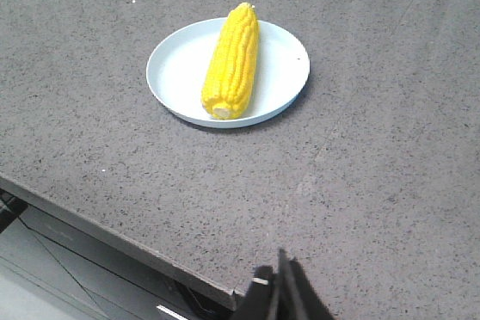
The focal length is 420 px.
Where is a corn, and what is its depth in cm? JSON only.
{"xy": [226, 92], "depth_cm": 42.4}
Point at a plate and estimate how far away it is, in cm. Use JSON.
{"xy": [178, 62], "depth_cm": 51.3}
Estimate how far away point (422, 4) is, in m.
0.594
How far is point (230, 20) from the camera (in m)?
0.499
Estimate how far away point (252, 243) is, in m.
0.369
